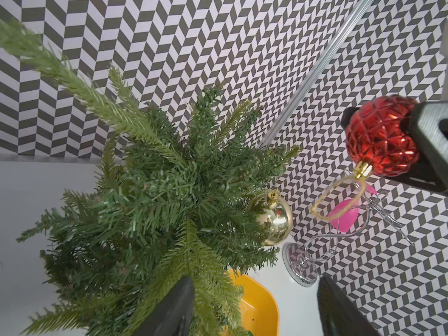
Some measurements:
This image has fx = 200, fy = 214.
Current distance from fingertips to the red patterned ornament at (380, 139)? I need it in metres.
0.120 m.
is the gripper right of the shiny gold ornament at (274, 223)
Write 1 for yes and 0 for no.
0
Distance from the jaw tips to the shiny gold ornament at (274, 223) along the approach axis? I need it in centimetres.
10.3 cm.
